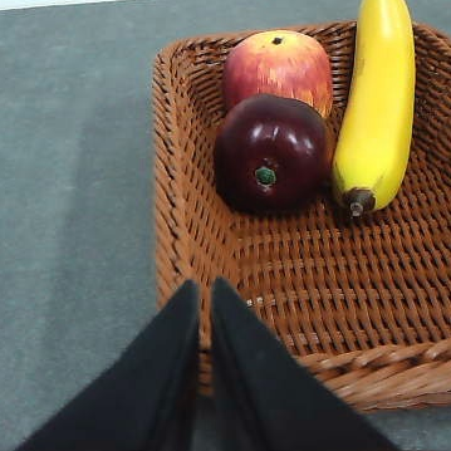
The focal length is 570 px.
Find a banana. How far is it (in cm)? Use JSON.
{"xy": [369, 158], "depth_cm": 28.7}
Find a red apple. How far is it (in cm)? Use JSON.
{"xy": [278, 63], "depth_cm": 33.3}
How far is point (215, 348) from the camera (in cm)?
10.7
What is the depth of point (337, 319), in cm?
25.3
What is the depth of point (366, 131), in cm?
30.5
